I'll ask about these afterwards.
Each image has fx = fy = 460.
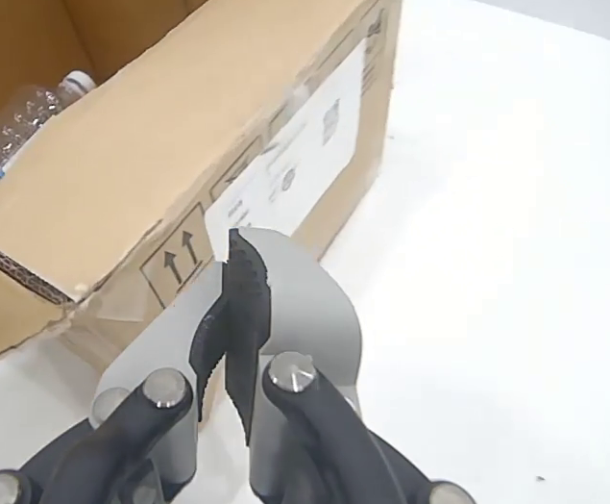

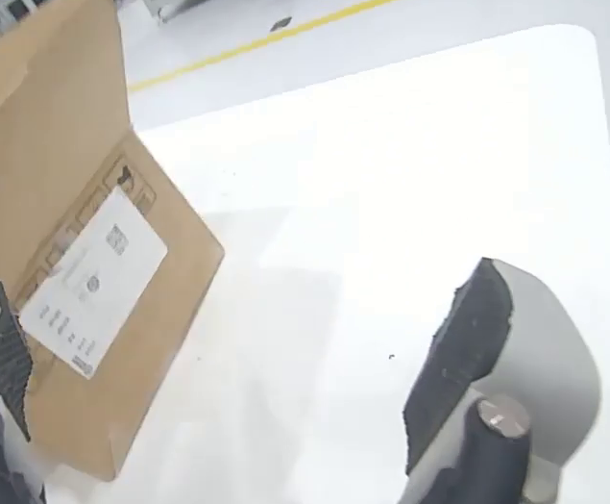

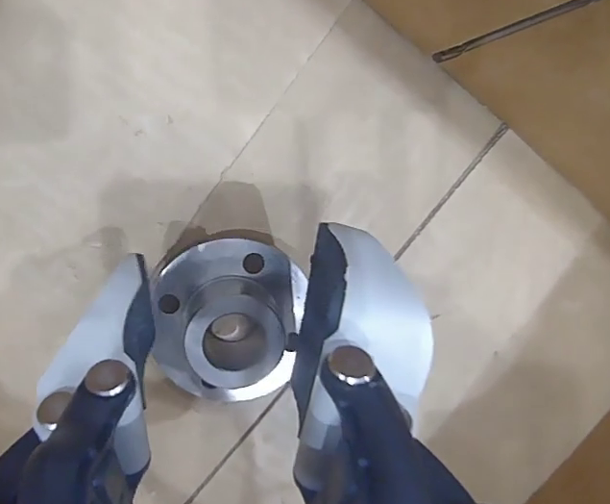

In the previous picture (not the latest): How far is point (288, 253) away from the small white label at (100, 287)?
170 millimetres

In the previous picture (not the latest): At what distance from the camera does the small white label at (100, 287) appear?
328 millimetres

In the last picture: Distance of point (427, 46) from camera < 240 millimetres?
Yep

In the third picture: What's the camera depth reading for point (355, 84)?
140 millimetres

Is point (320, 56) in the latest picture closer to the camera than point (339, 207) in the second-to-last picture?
Yep

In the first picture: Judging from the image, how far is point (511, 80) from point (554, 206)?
136 millimetres

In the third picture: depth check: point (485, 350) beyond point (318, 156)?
Yep

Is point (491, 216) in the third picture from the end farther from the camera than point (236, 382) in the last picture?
Yep

